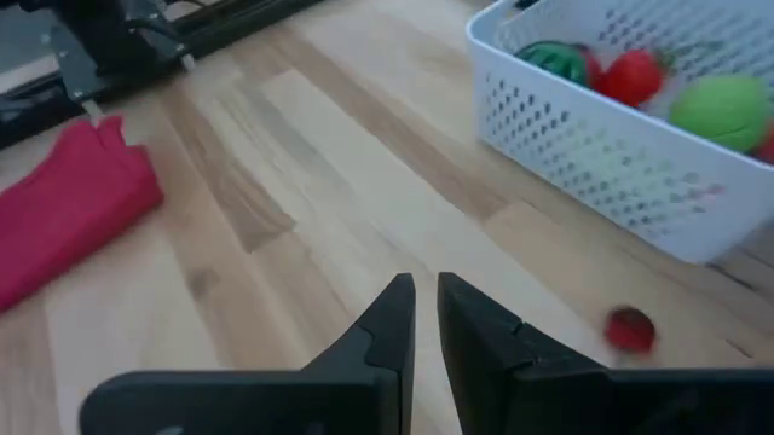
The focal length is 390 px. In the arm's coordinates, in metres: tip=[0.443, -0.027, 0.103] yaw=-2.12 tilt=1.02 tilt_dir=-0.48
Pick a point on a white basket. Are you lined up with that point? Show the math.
White basket: at (673, 186)
Going straight down, the gripper lands at: (437, 391)
Gap right in the image ≈ 0.126 m
Gap up in the image ≈ 0.080 m
Image right, in the arm's axes = (cos(yaw), sin(yaw)) = (cos(-2.12), sin(-2.12)) = (-0.522, -0.853)
Image up, in the arm's axes = (-sin(yaw), cos(yaw)) = (0.853, -0.522)
Move = gap right · image right + gap up · image up = 0.126 · (-0.522, -0.853) + 0.080 · (0.853, -0.522) = (0.002, -0.149) m
New position = tip + move = (0.443, -0.027) + (0.002, -0.149) = (0.445, -0.176) m
Length of the move = √(0.002² + (-0.149)²) = 0.149 m
Lined up (within 0.02 m)? 0.149 ≥ 0.02, so no
